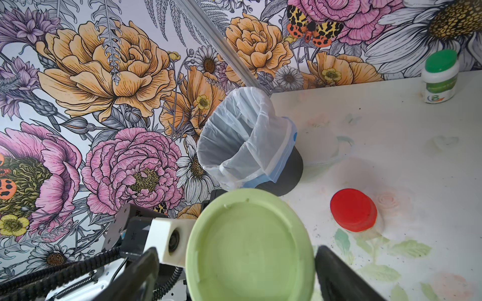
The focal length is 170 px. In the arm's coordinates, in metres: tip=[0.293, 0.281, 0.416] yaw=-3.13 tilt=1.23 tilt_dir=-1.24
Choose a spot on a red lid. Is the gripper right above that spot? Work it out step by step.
Red lid: at (354, 209)
Going straight down, the gripper lands at: (257, 257)
Gap right in the picture ≈ 0.031 m
Gap up in the picture ≈ 0.096 m
Picture right, in the arm's axes = (cos(yaw), sin(yaw)) = (cos(-3.13), sin(-3.13)) = (-1.000, -0.012)
Picture up, in the arm's axes = (-sin(yaw), cos(yaw)) = (0.012, -1.000)
Move = gap right · picture right + gap up · picture up = 0.031 · (-1.000, -0.012) + 0.096 · (0.012, -1.000) = (-0.030, -0.096) m
Target = tip + move = (0.293, 0.281) + (-0.030, -0.096) = (0.263, 0.185) m
Length of the move = √((-0.030)² + (-0.096)²) = 0.101 m
Lined up (within 0.02 m)? 0.101 ≥ 0.02, so no
